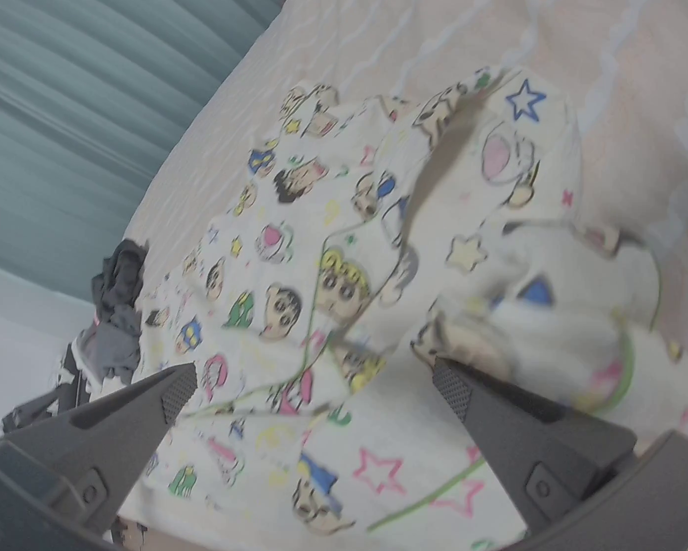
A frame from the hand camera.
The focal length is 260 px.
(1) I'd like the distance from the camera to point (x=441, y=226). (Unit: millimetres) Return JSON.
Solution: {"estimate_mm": 155}
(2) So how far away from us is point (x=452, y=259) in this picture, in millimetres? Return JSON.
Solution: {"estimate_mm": 147}
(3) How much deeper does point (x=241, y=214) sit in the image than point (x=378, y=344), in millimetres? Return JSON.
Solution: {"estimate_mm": 126}
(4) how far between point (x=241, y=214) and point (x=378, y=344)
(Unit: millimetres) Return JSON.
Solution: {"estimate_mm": 222}
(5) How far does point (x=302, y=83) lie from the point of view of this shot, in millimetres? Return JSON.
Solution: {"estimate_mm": 284}
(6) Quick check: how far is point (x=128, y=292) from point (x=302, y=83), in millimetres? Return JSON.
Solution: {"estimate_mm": 641}
